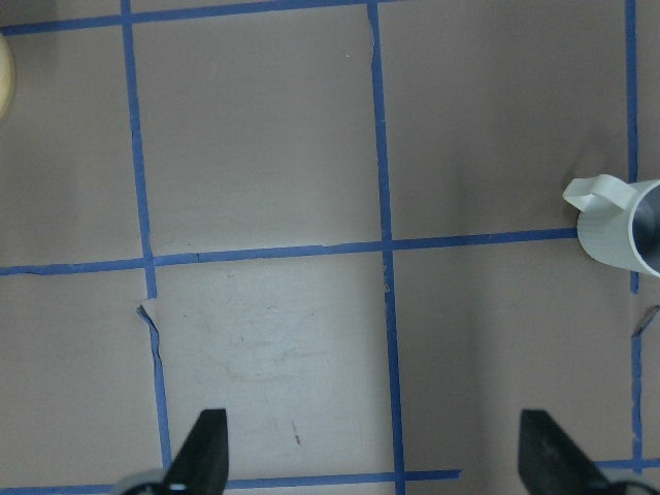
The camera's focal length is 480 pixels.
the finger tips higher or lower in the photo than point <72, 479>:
higher
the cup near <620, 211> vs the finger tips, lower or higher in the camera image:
higher
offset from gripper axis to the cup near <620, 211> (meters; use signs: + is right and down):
+0.221, -0.063
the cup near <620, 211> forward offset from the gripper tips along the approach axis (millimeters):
233
